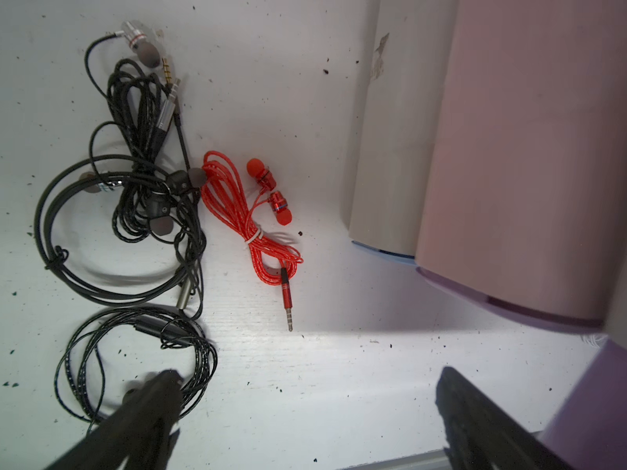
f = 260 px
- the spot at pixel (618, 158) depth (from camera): 0.071 meters
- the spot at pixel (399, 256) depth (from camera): 0.154 meters
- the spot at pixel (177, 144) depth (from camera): 0.169 meters
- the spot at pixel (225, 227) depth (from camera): 0.186 meters
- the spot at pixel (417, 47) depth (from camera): 0.142 meters
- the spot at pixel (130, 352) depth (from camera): 0.176 meters
